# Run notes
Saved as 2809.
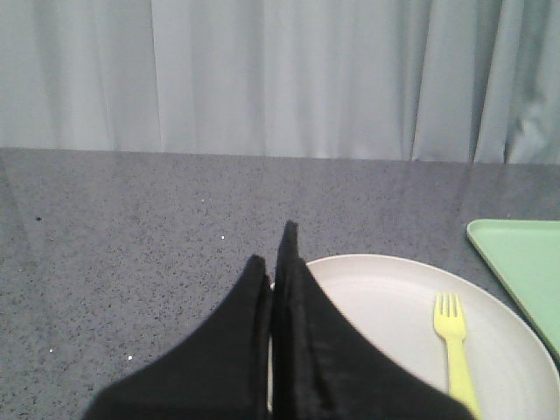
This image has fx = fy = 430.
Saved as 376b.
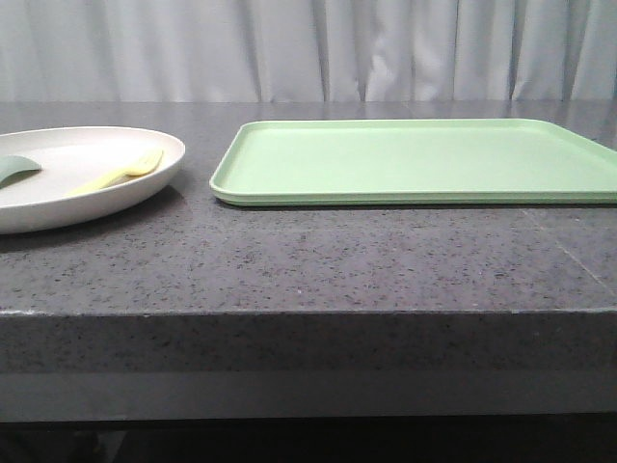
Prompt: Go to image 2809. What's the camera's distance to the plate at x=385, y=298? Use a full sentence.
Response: From the look of it, the plate at x=385, y=298 is 41.0cm from the camera.

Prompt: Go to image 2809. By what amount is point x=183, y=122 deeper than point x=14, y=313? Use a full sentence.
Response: The camera's distance to point x=183, y=122 is greater than its distance to point x=14, y=313 by 35.5cm.

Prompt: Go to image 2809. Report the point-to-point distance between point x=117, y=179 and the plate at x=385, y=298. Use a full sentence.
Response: In the real scene, point x=117, y=179 and the plate at x=385, y=298 are separated by 44.2cm, point to point.

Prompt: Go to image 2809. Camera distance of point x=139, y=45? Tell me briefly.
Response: Looking through the camera, point x=139, y=45 is about 68.5cm away.

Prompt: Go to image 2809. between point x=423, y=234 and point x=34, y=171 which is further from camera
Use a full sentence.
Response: Looking at point x=423, y=234 and point x=34, y=171, the one further back is point x=34, y=171.

